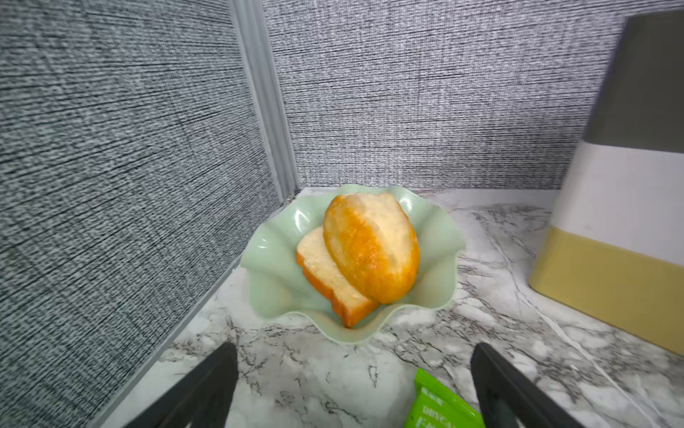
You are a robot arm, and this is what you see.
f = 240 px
> Compute the distance along the gripper's forward axis from the finger tips to the green plate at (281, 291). (in inches)
4.1
> Estimate the left/right move needed to align the gripper with the green plate. (in inches)
2.3 left
